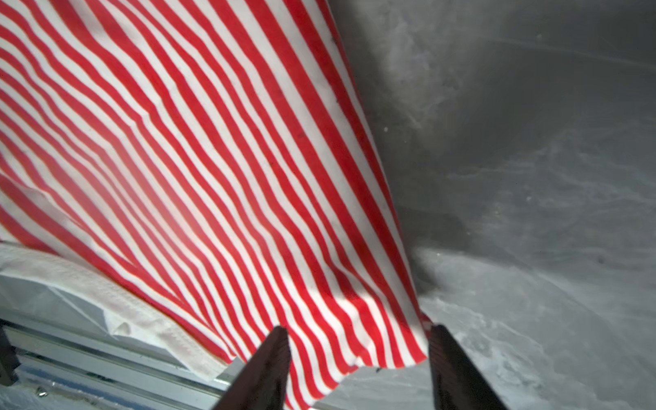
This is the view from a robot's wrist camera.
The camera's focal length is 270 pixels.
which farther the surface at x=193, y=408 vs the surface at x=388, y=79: surface at x=193, y=408
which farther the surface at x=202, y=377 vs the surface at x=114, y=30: surface at x=202, y=377
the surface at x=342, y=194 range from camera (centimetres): 11
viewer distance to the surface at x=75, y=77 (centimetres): 12
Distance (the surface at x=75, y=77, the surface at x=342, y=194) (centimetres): 12
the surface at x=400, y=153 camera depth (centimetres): 11
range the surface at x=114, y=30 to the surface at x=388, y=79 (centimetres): 11
